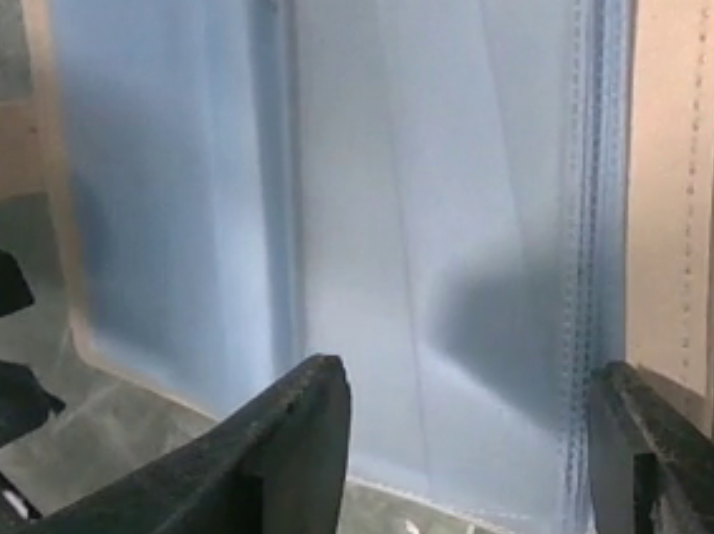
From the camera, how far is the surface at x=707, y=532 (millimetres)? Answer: 77 mm
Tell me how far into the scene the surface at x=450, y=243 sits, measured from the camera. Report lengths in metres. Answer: 0.157 m
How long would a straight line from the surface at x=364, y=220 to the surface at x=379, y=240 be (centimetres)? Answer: 0.4 cm
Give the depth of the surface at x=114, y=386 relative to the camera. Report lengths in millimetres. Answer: 250 mm
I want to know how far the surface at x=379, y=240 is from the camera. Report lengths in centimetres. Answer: 16.8 cm
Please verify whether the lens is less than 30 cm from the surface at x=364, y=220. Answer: yes
